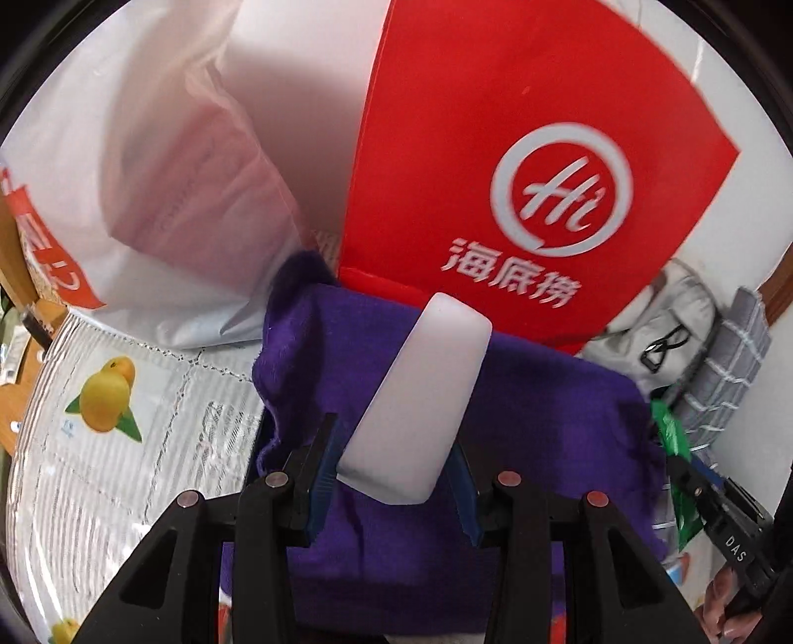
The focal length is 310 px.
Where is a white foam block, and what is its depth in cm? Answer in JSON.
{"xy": [395, 455], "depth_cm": 8.8}
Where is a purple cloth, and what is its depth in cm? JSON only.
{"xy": [563, 421], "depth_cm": 23.6}
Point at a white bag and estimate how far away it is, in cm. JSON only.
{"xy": [149, 204], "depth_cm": 8.3}
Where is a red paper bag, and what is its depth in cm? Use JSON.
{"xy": [535, 162], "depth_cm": 12.0}
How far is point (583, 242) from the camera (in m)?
0.151
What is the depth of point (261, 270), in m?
0.177
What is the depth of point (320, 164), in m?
0.239
